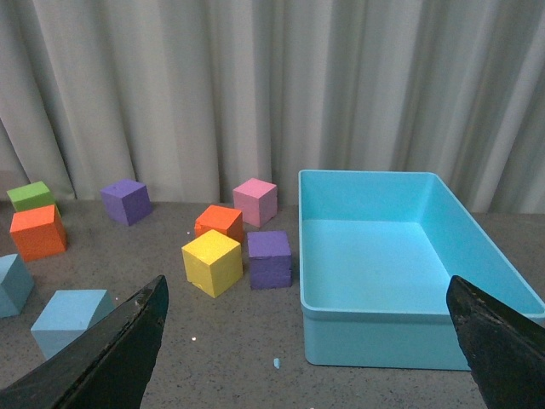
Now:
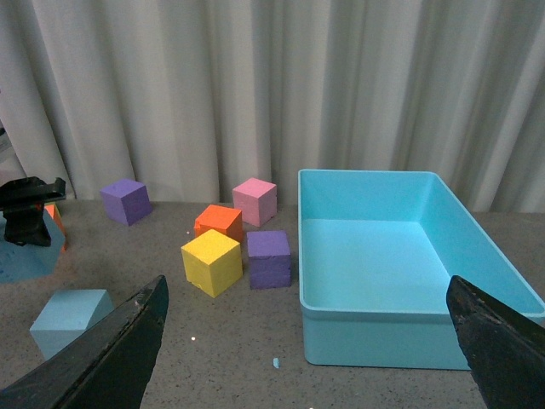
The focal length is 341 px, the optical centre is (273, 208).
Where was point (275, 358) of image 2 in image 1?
[276, 358]
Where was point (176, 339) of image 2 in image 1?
[177, 339]
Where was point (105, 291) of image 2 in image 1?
[106, 291]
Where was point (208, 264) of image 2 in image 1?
[208, 264]
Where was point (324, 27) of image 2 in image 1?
[324, 28]
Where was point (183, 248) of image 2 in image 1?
[184, 248]
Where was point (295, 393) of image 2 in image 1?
[295, 393]
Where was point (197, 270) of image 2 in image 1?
[197, 270]
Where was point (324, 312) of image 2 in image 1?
[324, 312]
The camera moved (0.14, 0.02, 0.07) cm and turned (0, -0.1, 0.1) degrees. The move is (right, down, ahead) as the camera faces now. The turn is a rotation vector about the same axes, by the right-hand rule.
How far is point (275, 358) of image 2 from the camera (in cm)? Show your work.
Match in image 1: (276, 358)
Lens distortion: small
Without the rotation = (276, 358) rotated by (0, 0.1, -0.1) degrees = (277, 358)
Shift in x = 277 - 275 = 2 px, too small to triangulate
Depth by eye ≈ 38.9 cm
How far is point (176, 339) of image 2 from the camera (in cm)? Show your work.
Match in image 1: (177, 339)
Lens distortion: small
Without the rotation = (177, 339) rotated by (0, 0.1, -0.1) degrees = (178, 339)
Shift in x = 178 - 176 = 2 px, too small to triangulate
Depth by eye ≈ 41.2 cm
